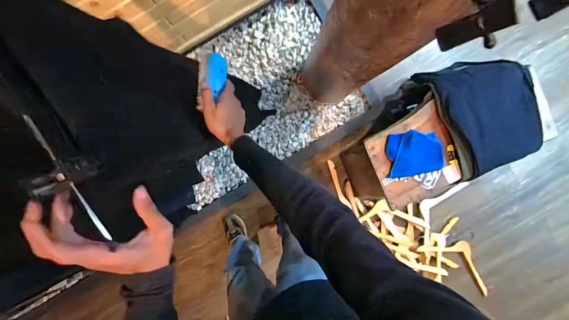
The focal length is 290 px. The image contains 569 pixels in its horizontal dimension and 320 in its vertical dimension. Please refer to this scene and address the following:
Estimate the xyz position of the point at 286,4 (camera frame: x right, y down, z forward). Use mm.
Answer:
(7, -670, 1255)

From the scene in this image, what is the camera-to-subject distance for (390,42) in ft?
1.78

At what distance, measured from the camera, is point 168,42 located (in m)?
1.01

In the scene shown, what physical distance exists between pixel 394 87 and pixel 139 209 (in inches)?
49.48

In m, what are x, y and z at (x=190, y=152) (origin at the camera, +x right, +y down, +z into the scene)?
(-0.394, -0.030, 1.210)

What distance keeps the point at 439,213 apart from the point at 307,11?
109.4cm

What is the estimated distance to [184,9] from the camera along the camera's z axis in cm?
91.2

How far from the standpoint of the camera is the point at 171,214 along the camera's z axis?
1.21 metres

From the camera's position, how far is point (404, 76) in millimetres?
1312

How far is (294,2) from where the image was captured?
49.56 inches

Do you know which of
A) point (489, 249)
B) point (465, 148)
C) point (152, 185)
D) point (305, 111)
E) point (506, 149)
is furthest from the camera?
point (489, 249)

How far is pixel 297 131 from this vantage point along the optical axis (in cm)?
126.3

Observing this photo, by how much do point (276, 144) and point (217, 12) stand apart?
21.80 inches

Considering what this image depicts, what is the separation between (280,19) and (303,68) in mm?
233

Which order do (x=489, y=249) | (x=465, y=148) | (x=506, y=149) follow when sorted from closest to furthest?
(x=465, y=148), (x=506, y=149), (x=489, y=249)

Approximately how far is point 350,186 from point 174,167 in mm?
784

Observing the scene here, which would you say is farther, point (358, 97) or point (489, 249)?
point (489, 249)

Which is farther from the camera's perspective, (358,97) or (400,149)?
(358,97)

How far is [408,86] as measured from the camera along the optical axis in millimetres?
1294

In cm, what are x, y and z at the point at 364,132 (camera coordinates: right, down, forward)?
(37.1, -12.7, 135.0)

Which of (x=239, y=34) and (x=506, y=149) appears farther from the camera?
(x=239, y=34)

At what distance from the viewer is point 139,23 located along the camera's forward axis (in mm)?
839

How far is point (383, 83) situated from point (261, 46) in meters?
0.56
